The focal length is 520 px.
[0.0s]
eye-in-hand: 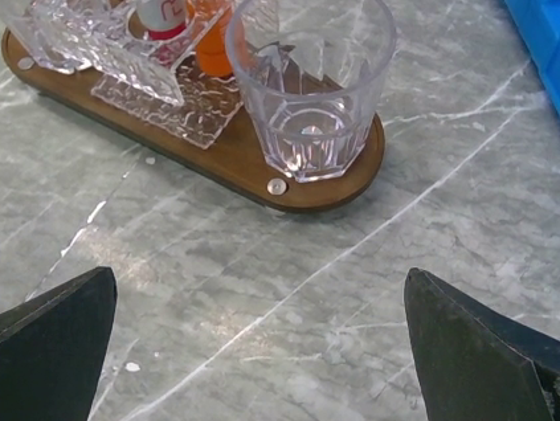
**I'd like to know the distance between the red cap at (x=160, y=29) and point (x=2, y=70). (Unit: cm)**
20.7 cm

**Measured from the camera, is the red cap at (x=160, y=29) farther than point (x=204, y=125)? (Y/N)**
N

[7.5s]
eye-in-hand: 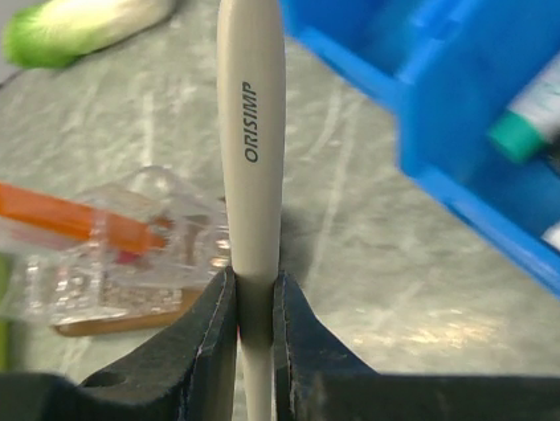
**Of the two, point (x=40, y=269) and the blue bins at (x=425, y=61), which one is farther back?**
point (x=40, y=269)

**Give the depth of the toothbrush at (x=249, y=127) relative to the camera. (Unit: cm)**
11.5 cm

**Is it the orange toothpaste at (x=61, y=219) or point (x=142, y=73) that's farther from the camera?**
point (x=142, y=73)

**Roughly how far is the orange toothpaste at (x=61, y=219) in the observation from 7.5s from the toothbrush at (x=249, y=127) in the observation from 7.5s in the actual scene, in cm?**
31.2 cm

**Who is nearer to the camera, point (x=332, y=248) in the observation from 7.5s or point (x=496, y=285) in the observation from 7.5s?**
point (x=496, y=285) in the observation from 7.5s

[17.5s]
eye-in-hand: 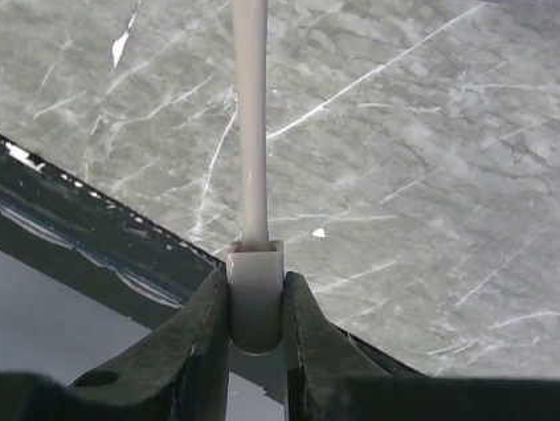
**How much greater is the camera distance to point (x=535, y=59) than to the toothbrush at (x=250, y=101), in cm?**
14.6 cm

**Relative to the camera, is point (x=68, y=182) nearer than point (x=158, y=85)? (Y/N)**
N

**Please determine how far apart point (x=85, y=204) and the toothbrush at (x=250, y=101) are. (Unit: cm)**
30.8 cm

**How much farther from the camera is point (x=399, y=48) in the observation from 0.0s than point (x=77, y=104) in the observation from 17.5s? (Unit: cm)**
5.5 cm

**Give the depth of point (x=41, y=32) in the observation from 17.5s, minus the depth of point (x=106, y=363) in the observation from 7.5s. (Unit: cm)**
-19.4 cm

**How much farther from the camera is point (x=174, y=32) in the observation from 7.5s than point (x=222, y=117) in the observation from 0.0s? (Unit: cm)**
25.7 cm

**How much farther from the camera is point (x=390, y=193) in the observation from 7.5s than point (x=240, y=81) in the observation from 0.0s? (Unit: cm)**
11.4 cm

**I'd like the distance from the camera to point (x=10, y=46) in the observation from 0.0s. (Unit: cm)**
39.1 cm

